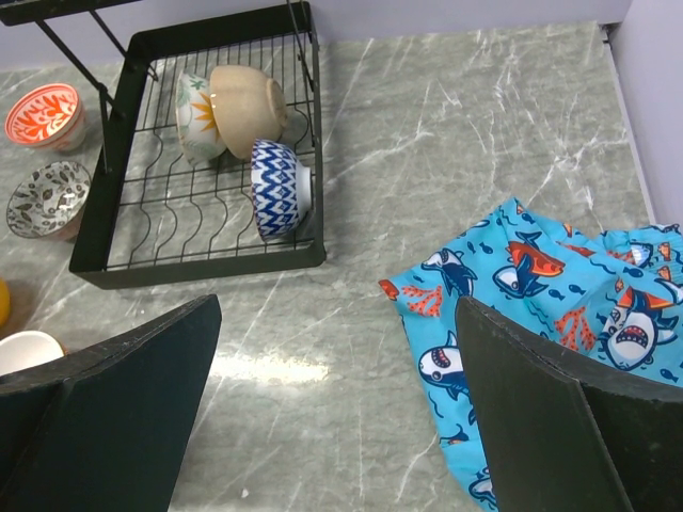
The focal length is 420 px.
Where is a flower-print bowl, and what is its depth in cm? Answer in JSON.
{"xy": [46, 205], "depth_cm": 57.8}
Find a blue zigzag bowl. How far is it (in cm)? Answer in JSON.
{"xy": [281, 180], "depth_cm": 42.9}
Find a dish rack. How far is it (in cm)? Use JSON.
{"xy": [167, 221], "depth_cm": 54.7}
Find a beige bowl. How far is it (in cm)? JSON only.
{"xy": [248, 100], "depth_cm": 48.5}
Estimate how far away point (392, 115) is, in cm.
58.1
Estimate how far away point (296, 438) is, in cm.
42.4
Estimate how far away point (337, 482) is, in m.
0.40
